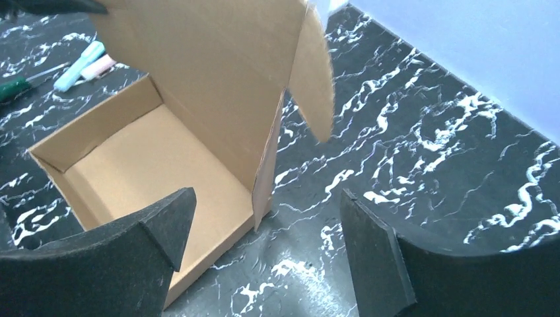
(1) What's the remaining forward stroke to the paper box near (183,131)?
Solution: About 247 mm.
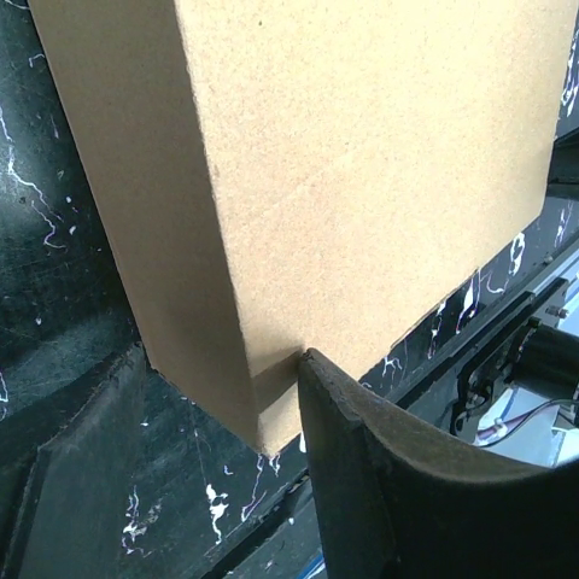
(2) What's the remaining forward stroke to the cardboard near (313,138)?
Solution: About 24 mm.
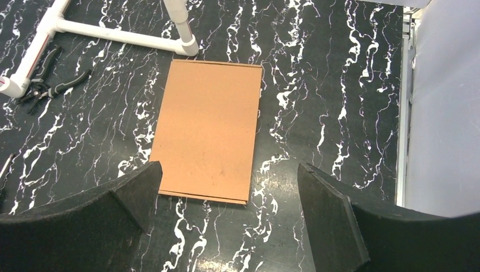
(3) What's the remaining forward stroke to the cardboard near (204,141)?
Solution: About 196 mm.
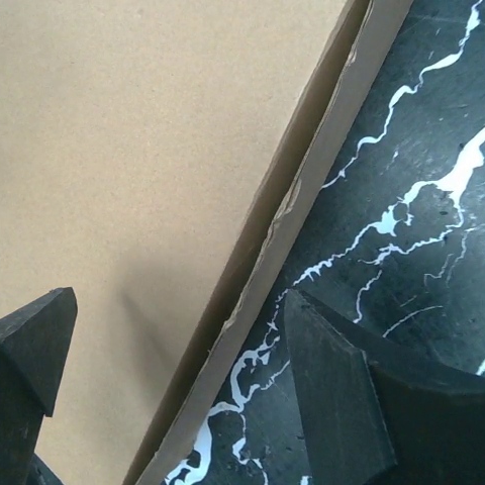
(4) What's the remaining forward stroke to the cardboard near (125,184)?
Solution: About 47 mm.
